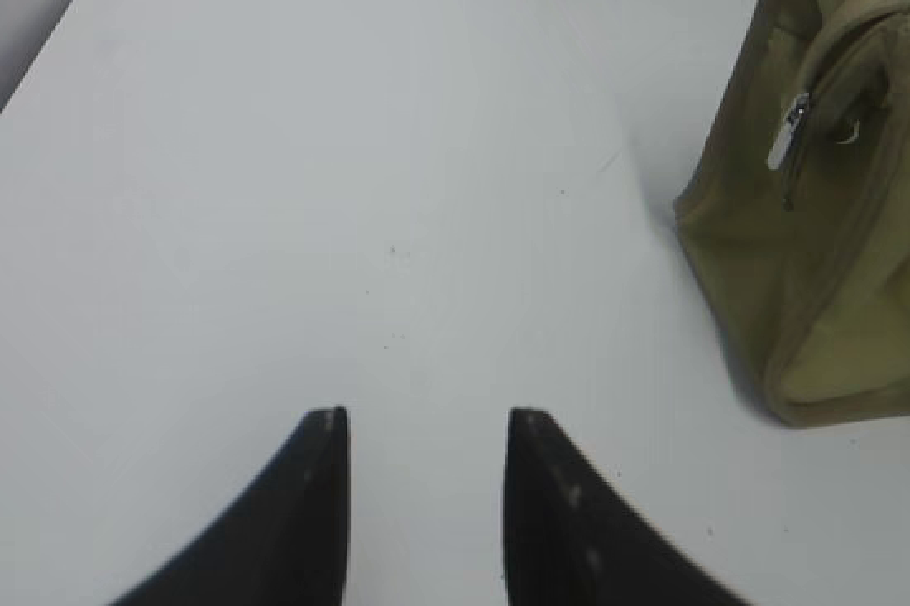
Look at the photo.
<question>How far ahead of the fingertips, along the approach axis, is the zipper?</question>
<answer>27 cm.</answer>
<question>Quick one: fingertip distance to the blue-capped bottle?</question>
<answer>No blue-capped bottle in this image.</answer>
